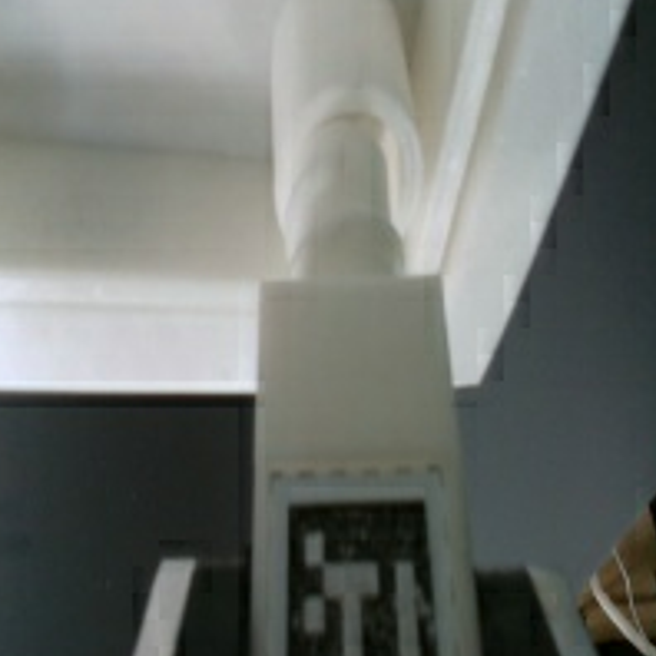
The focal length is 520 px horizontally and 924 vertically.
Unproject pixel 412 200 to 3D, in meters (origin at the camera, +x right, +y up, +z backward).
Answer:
(0.019, 0.016, -0.120)

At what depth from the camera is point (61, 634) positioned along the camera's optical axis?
28.5 centimetres

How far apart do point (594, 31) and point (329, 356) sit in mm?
69

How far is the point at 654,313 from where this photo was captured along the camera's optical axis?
199mm

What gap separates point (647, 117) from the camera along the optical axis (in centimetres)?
15.4

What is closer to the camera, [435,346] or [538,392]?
[435,346]

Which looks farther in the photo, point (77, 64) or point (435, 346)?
point (77, 64)

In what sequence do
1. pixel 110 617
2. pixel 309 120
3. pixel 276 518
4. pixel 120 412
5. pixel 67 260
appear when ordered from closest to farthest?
pixel 276 518 → pixel 309 120 → pixel 67 260 → pixel 120 412 → pixel 110 617

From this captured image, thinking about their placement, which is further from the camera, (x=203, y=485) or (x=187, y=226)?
(x=203, y=485)

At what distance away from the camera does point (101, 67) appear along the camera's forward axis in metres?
0.129

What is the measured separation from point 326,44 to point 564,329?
12.9 centimetres

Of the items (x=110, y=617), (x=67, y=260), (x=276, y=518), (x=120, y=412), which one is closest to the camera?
(x=276, y=518)

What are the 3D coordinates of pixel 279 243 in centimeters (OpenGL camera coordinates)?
(-1.3, 1.2, -13.6)

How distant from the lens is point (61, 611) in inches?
10.70

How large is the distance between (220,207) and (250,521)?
0.127 m

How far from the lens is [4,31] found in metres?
0.122

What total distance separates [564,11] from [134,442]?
172mm

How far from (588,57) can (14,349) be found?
0.138m

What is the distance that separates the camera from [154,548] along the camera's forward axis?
248 mm

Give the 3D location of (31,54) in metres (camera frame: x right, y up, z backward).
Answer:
(-0.071, 0.037, -0.126)

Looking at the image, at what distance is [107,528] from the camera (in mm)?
235

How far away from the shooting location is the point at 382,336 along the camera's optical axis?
79 millimetres

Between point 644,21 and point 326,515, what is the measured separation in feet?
0.404
